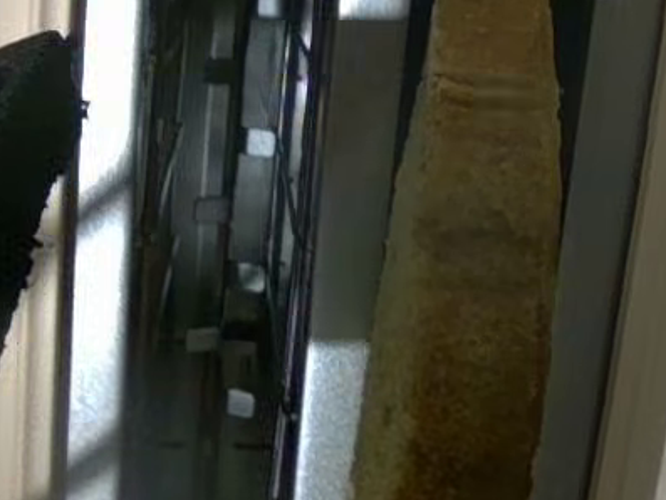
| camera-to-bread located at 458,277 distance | 114 mm |
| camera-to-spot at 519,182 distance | 125 mm |
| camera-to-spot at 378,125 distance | 171 mm |
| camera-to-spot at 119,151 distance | 171 mm |
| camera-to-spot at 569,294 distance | 184 mm |
